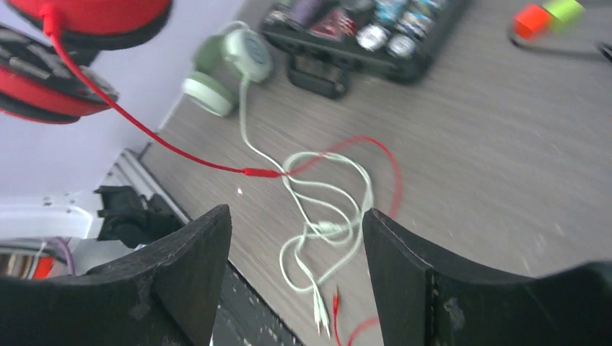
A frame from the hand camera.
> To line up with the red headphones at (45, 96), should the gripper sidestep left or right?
left
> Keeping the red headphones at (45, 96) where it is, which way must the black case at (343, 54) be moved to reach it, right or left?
left
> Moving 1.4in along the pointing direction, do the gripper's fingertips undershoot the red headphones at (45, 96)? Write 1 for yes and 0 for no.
1
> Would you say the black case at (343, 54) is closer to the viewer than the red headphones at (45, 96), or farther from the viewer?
farther
